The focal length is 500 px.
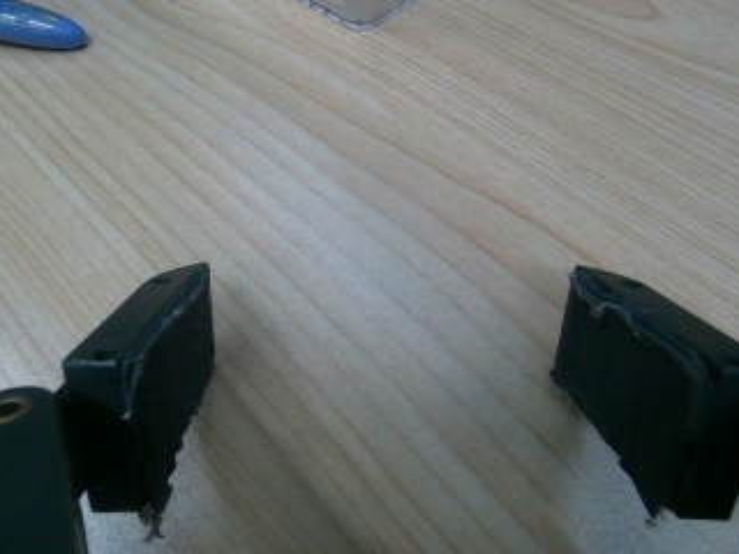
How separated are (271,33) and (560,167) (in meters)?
0.094

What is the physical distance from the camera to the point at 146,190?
0.402 ft

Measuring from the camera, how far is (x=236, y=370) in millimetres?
102

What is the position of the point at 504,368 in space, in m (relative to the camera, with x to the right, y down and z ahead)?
(0.028, 0.019, 0.106)

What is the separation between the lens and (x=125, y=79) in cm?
14.1

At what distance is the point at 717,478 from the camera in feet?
0.215

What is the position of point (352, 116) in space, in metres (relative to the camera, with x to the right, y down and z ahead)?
(-0.005, -0.044, 0.138)

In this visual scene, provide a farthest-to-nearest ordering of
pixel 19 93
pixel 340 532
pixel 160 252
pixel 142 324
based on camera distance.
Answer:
pixel 19 93, pixel 160 252, pixel 340 532, pixel 142 324

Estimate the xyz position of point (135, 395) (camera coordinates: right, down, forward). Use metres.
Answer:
(-0.029, 0.015, 0.060)

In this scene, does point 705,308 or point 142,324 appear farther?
point 705,308

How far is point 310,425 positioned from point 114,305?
0.168 ft

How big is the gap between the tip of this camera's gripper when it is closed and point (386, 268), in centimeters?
0.9

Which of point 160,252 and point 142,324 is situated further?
point 160,252

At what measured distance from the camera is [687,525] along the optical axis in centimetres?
8.4

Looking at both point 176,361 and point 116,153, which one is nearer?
point 176,361

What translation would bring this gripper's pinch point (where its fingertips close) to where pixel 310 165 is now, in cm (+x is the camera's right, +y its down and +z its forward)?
(-1.7, -3.5, 1.6)

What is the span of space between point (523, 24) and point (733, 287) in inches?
3.86

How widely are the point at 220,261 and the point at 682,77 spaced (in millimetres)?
142

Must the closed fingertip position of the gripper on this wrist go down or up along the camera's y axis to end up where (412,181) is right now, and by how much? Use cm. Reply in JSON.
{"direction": "up", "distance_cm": 3.1}

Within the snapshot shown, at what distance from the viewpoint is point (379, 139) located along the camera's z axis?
13.4 cm

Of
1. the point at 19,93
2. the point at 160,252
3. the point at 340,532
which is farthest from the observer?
the point at 19,93

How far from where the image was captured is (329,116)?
13.8 cm

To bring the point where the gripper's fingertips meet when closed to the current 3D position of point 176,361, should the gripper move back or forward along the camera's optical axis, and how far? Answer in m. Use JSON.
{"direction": "back", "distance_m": 0.039}

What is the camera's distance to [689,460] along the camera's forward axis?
6.5 centimetres

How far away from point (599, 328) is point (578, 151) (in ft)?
0.234

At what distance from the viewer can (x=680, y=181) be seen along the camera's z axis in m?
0.133

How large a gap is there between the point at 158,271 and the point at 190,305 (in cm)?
4.0
